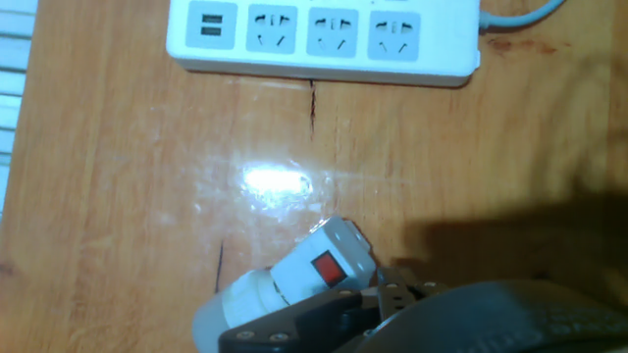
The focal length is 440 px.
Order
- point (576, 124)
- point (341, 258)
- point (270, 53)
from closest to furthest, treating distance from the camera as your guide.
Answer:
point (341, 258) < point (270, 53) < point (576, 124)

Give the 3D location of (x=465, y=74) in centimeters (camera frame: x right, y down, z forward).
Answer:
(9.8, -7.1, 30.2)

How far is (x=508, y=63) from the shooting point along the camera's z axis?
1.089ft

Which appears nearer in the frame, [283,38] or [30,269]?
[283,38]

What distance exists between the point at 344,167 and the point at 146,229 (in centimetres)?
15.3

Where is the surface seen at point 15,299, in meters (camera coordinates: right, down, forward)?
(-0.224, 0.089, 0.326)

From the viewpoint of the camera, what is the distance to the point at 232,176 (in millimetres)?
330

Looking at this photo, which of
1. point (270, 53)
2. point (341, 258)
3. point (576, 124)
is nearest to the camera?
point (341, 258)

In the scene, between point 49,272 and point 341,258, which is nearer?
point 341,258

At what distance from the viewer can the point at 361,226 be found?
1.064 ft

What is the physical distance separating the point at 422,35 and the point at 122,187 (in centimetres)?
24.2

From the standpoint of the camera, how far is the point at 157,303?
1.060 feet

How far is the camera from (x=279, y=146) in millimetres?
331

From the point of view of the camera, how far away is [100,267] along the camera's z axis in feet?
1.072

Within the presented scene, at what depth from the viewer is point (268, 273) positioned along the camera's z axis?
0.911ft

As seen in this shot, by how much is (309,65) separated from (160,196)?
0.146m

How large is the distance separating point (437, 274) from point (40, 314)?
0.290 meters

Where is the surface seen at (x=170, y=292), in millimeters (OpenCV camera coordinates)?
(-109, 83, 324)

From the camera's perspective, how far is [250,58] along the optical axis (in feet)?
1.005

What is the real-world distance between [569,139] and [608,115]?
35 millimetres

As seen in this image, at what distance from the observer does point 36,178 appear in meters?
0.334

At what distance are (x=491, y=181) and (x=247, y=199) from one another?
17.9cm
